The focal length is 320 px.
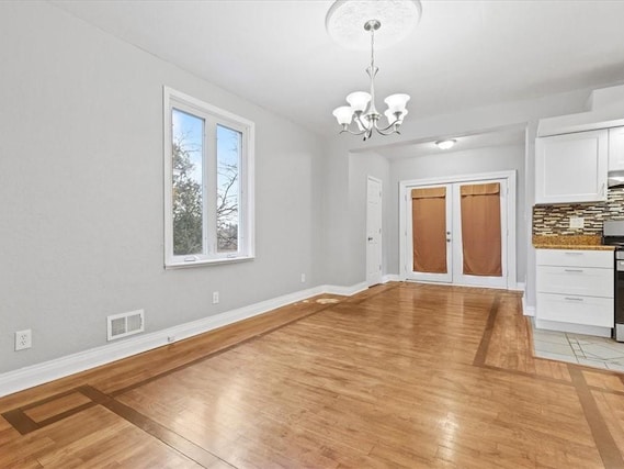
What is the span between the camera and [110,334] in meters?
2.63

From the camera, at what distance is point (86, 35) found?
2502mm

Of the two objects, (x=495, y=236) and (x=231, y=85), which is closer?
(x=231, y=85)

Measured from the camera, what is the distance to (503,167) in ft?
19.7

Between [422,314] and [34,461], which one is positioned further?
[422,314]

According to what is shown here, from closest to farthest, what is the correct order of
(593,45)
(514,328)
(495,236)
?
(593,45), (514,328), (495,236)

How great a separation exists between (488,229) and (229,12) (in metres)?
5.71

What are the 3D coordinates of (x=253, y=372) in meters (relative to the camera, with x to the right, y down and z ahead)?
(-0.45, 1.06, 2.43)

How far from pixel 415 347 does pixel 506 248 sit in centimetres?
415

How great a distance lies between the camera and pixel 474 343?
310cm

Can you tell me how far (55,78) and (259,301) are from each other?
3.06 m

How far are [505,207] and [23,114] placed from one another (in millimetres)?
6844

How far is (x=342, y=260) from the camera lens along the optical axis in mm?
5392

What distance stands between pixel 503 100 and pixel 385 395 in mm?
3897

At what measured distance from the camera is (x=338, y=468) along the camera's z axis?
4.73ft

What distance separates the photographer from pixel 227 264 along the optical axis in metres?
3.75

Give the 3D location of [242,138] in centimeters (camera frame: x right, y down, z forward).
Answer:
(-90, -124, 409)

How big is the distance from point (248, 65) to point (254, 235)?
1978mm

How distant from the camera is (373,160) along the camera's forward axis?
248 inches

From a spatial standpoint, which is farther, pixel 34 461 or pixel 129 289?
pixel 129 289

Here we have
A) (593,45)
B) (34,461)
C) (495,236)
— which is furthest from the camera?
(495,236)

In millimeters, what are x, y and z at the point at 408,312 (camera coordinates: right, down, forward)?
(1294, 1045, 4272)

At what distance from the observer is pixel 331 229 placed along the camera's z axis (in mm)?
5506
